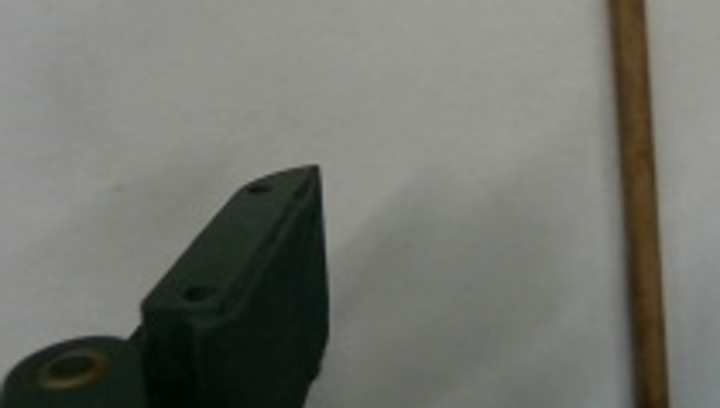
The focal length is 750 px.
Operator: Compute the depth of the brown wooden chopstick at x=632, y=97 in camera coordinates.
Robot: Its depth is about 132mm.
Operator: Measure the straight-line distance from the brown wooden chopstick at x=632, y=97 to the spot at pixel x=12, y=166.
Robot: Somewhere around 109mm.
Operator: From this vantage point, how far off is the spot at pixel x=444, y=60?
Robot: 135mm from the camera.
